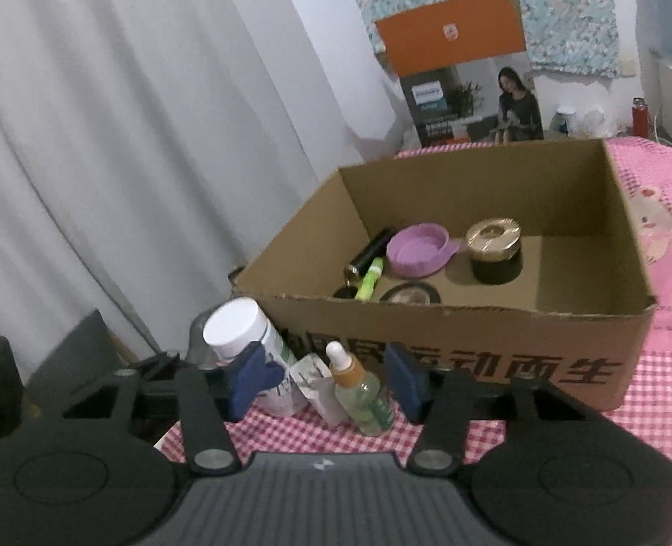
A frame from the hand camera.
Question: Looking at this photo, what's the depth of the dropper bottle? Reply in plain English.
Answer: In camera coordinates, the dropper bottle has a depth of 256 mm.

Question: what depth is the spot at pixel (159, 263) at
Reply in plain English.
Answer: The camera sees the spot at pixel (159, 263) at a depth of 1213 mm.

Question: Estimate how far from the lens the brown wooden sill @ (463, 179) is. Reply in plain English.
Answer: I can't see the brown wooden sill here.

Question: Of the spot at pixel (323, 148) and the cardboard box @ (468, 336), which one is farther from the camera? Reply in plain English.
Answer: Seen from the camera, of the cardboard box @ (468, 336) and the spot at pixel (323, 148) the further one is the spot at pixel (323, 148).

